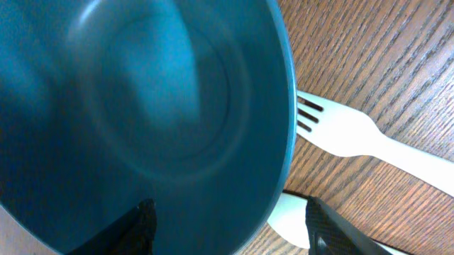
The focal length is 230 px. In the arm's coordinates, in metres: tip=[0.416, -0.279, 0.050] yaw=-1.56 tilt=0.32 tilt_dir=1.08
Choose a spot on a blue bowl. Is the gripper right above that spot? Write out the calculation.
Blue bowl: at (149, 98)
Going straight down, the gripper lands at: (249, 160)
Offset right in the image ≈ -0.067 m
Offset up in the image ≈ 0.036 m
Image right, in the arm's axes = (cos(yaw), sin(yaw)) = (cos(-1.56), sin(-1.56)) = (0.011, -1.000)
Image up, in the arm's axes = (-sin(yaw), cos(yaw)) = (1.000, 0.011)
Move = offset right × image right + offset up × image up = -0.067 × (0.011, -1.000) + 0.036 × (1.000, 0.011) = (0.035, 0.067) m
Target = tip + move = (0.416, -0.279) + (0.035, 0.067) = (0.451, -0.212) m
Length of the move = √(0.035² + 0.067²) = 0.076 m
Lined up (within 0.02 m)? 0.076 ≥ 0.02, so no
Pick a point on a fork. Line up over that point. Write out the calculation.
Fork: at (338, 127)
Going straight down, the gripper lands at: (249, 160)
Offset right in the image ≈ 0.046 m
Offset up in the image ≈ 0.028 m
Image right, in the arm's axes = (cos(yaw), sin(yaw)) = (cos(-1.56), sin(-1.56)) = (0.011, -1.000)
Image up, in the arm's axes = (-sin(yaw), cos(yaw)) = (1.000, 0.011)
Move = offset right × image right + offset up × image up = 0.046 × (0.011, -1.000) + 0.028 × (1.000, 0.011) = (0.029, -0.046) m
Target = tip + move = (0.416, -0.279) + (0.029, -0.046) = (0.445, -0.325) m
Length of the move = √(0.029² + (-0.046)²) = 0.054 m
Lined up before moving (within 0.02 m)? 0.054 ≥ 0.02, so no
